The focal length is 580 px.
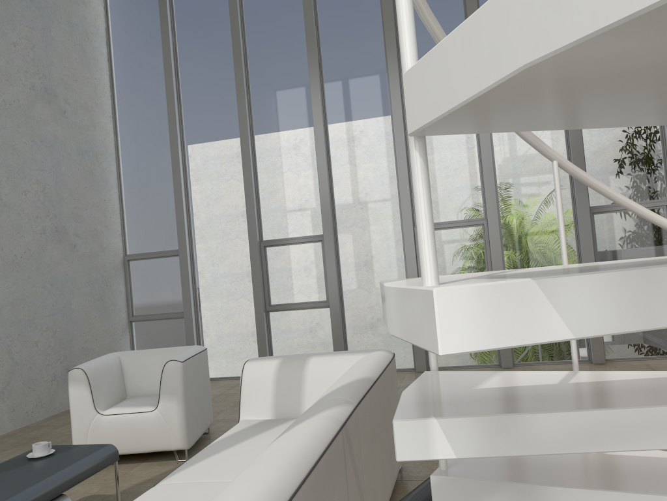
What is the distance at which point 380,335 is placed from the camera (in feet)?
21.6

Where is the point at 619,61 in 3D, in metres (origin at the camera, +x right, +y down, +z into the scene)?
(0.18, -0.12, 0.37)

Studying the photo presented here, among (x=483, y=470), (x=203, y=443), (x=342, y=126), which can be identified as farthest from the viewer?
(x=342, y=126)

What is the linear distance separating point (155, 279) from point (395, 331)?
6974 millimetres

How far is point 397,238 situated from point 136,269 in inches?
131

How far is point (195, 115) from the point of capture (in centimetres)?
713

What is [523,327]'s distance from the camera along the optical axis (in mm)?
516

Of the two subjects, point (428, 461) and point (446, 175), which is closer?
point (428, 461)

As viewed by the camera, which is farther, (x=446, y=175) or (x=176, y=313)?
(x=176, y=313)

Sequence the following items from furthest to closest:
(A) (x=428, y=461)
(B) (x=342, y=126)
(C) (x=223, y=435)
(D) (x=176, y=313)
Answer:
1. (D) (x=176, y=313)
2. (B) (x=342, y=126)
3. (A) (x=428, y=461)
4. (C) (x=223, y=435)

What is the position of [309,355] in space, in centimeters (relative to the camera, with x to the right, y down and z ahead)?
(-14, 64, 352)

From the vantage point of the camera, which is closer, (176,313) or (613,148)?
(613,148)

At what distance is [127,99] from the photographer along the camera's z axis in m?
7.34

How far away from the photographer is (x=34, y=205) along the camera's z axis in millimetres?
5857

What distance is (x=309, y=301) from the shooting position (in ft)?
22.2

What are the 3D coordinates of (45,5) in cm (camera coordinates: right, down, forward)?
(-314, -267, 629)

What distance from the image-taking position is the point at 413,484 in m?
3.19

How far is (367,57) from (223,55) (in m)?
1.79

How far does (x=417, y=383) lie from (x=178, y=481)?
5.84ft

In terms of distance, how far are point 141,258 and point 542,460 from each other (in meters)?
6.70

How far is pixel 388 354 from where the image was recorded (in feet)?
11.0

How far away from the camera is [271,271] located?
6886mm

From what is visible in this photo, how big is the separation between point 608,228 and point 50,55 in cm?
627
